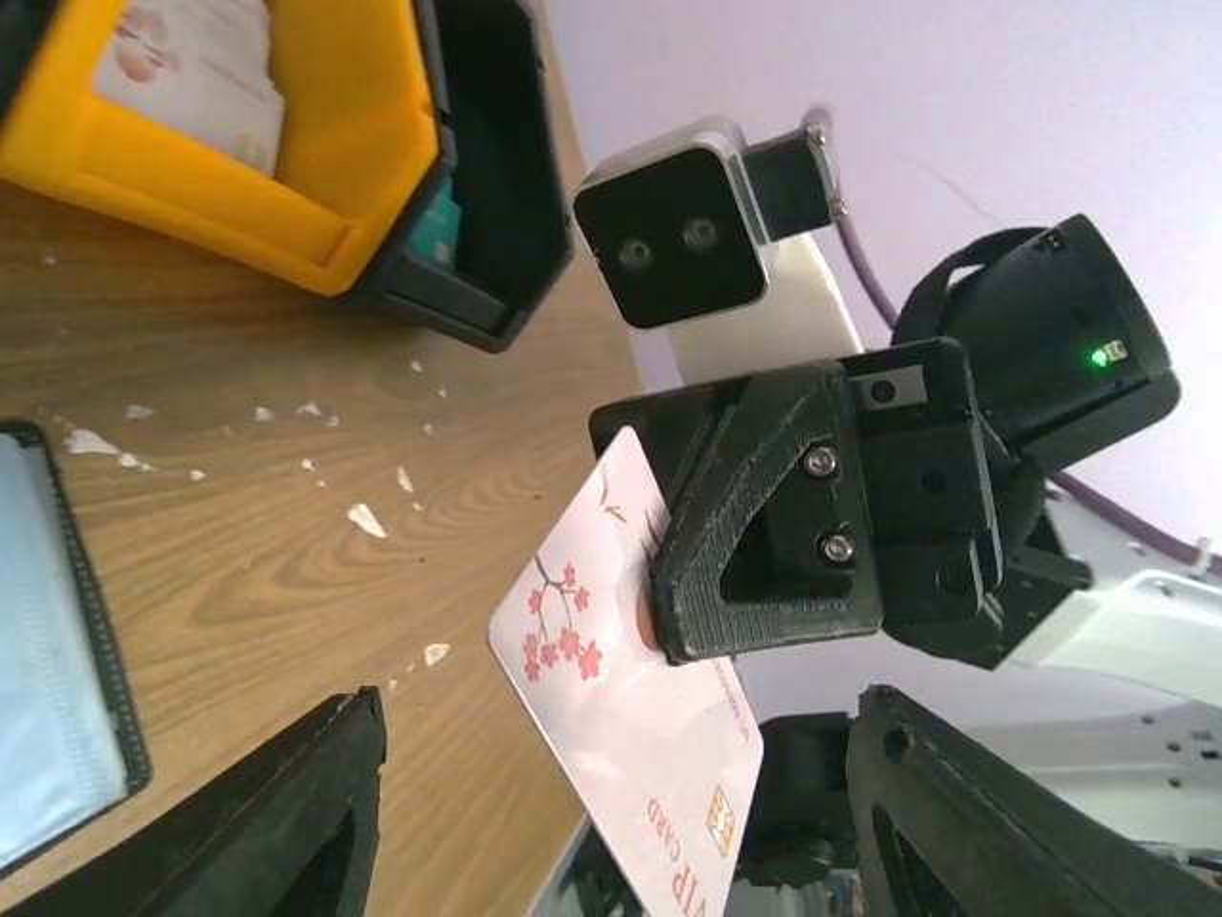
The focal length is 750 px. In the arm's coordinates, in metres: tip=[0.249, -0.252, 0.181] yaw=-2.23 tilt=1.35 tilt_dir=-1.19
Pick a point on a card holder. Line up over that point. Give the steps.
Card holder: pixel (73, 755)
Where the gripper would land: (545, 742)
Error right in the picture ≈ 0.028 m (measured parallel to the ground, though from here the point appears left of the landing spot)
Error up in the picture ≈ 0.016 m
Picture right, in the arm's axes = (cos(yaw), sin(yaw)) = (cos(-2.23), sin(-2.23)) = (-0.612, -0.790)
Picture up, in the arm's axes = (-sin(yaw), cos(yaw)) = (0.790, -0.612)
Move = error right × picture right + error up × picture up = 0.028 × (-0.612, -0.790) + 0.016 × (0.790, -0.612) = (-0.004, -0.032) m
Target = tip + move = (0.249, -0.252) + (-0.004, -0.032) = (0.245, -0.284) m
Length of the move = √((-0.004)² + (-0.032)²) = 0.032 m
Lined up to begin with (within 0.02 m)? 0.032 ≥ 0.02, so no
